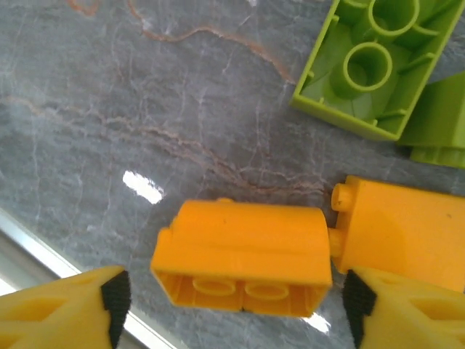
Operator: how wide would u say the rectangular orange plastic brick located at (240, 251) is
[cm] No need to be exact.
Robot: 5 centimetres
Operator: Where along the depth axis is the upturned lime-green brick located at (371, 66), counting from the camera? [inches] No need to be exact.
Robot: 3 inches
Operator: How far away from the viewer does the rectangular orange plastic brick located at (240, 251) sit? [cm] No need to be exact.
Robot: 8 centimetres
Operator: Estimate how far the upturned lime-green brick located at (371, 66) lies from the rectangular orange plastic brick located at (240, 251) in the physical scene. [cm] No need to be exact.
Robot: 7 centimetres
